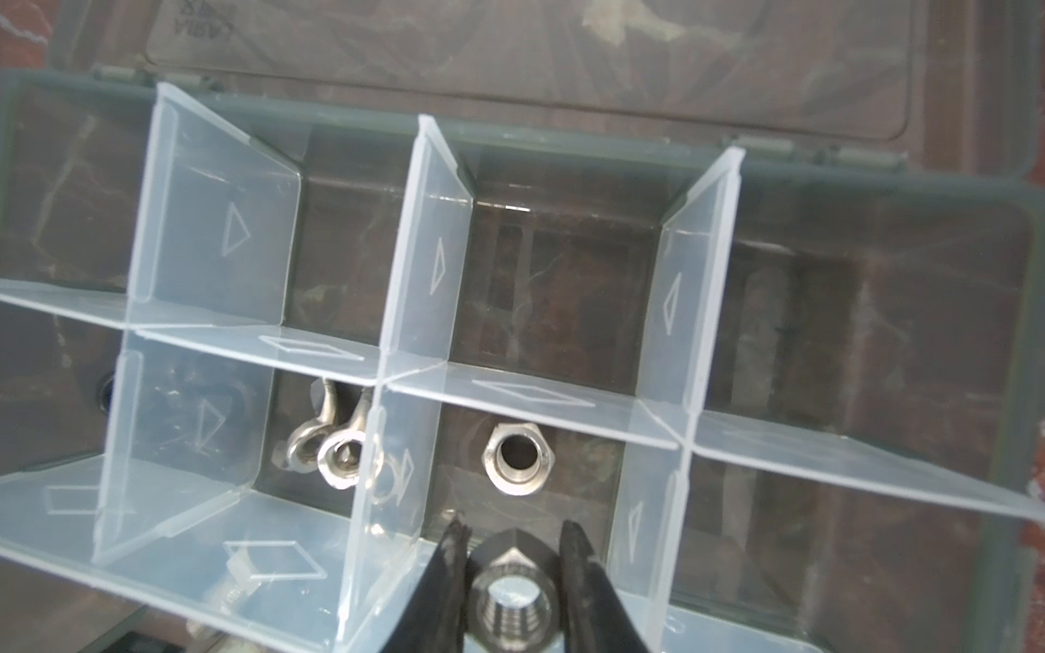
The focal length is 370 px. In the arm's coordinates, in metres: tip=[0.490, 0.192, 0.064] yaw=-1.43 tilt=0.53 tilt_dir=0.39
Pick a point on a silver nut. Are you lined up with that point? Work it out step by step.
Silver nut: at (517, 454)
Where the gripper would land: (504, 539)
Offset right in the image ~ -0.002 m
Offset up in the image ~ 0.009 m
Image right, in the arm's axes = (cos(yaw), sin(yaw)) = (cos(-1.43), sin(-1.43)) = (0.140, -0.990)
Image up, in the arm's axes = (-sin(yaw), cos(yaw)) = (0.990, 0.140)
Move = offset right * image right + offset up * image up = -0.002 * (0.140, -0.990) + 0.009 * (0.990, 0.140) = (0.009, 0.003) m
Target = tip + move = (0.490, 0.192) + (0.009, 0.003) = (0.499, 0.195) m
Length of the move = sqrt(0.009**2 + 0.003**2) = 0.009 m
Lined up (within 0.02 m)? 0.009 < 0.02, so yes
